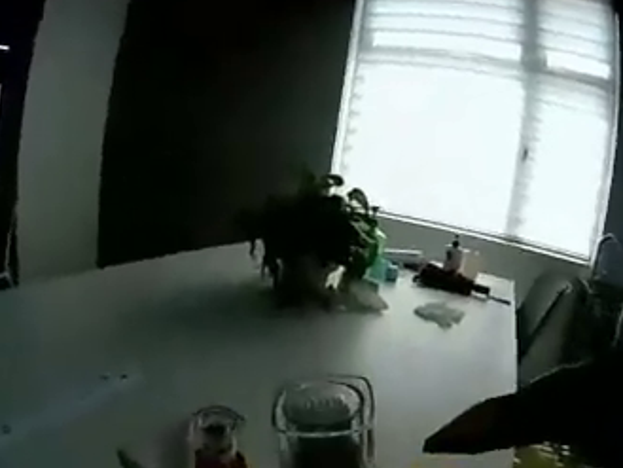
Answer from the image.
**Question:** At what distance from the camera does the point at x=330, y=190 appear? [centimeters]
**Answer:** 114.5 cm

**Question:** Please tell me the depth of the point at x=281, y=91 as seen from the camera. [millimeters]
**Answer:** 2772 mm

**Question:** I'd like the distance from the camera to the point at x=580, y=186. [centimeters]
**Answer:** 198.6 cm

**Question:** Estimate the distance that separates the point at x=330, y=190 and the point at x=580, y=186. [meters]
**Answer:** 1.762 m

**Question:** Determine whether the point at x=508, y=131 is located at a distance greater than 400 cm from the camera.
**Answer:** no

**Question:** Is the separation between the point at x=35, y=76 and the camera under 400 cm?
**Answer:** yes

